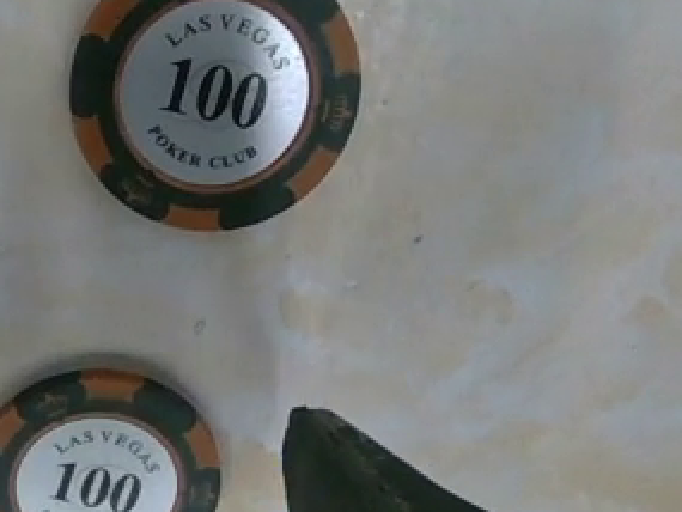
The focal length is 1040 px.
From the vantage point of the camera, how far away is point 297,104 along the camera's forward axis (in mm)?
146

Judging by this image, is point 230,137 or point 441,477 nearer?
point 230,137

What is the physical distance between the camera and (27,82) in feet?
0.450

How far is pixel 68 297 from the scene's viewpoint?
0.150 meters

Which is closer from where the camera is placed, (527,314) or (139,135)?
(139,135)

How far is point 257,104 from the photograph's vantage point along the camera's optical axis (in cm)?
14.5

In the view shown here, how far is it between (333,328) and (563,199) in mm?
39

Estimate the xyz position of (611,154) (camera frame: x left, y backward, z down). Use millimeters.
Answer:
(-38, -164, -15)

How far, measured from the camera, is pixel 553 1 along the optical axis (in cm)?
15.2

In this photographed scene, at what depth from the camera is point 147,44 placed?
13.8 cm

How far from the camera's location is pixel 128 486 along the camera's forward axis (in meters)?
0.165

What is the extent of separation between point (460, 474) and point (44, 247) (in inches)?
3.14

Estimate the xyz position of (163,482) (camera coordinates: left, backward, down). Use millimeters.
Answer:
(29, -166, 37)

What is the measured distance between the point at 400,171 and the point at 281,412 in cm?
4.3

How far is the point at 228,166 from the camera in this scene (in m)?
0.147

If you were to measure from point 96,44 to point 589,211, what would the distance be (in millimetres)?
78

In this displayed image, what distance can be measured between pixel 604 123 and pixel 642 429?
54 mm

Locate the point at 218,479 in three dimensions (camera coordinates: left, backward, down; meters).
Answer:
(0.020, -0.169, 0.037)

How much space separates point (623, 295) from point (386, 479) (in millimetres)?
72

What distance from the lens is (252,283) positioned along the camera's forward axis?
157 millimetres
